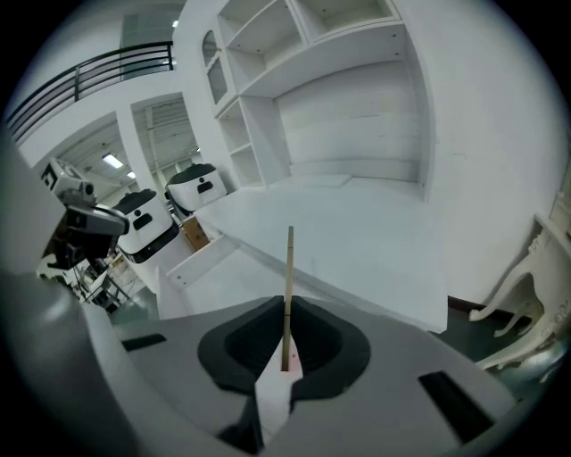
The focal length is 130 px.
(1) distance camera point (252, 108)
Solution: ~53.8 cm
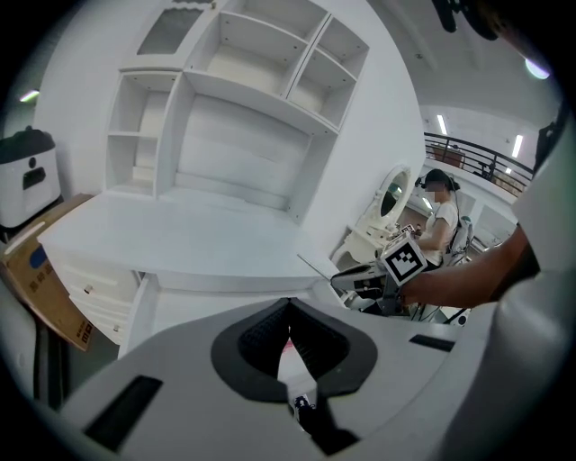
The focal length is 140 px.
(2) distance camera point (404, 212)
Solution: ~450.2 cm
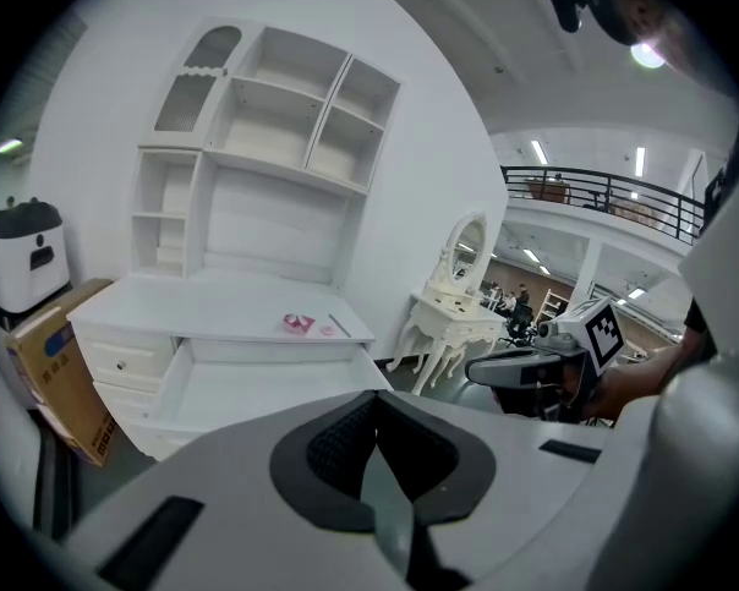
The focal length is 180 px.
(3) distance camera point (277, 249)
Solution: ~91.2 cm
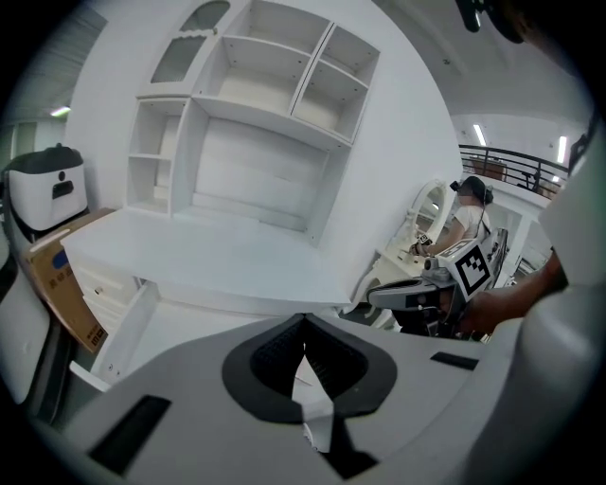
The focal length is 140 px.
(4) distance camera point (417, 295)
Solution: ~16.7 cm
